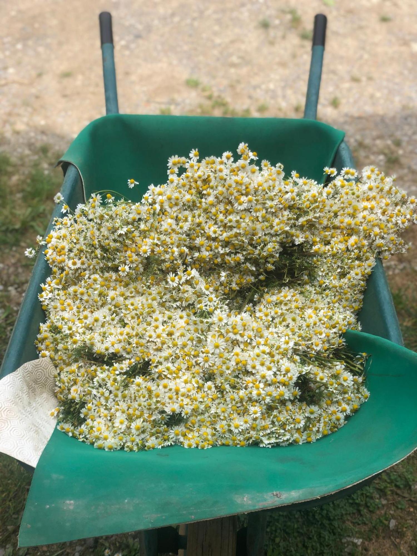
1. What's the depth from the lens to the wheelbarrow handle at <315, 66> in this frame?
213 centimetres
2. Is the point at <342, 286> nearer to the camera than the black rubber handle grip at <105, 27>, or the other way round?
the point at <342, 286>
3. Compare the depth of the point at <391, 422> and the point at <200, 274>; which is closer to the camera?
the point at <391, 422>
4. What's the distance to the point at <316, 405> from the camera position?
157 centimetres
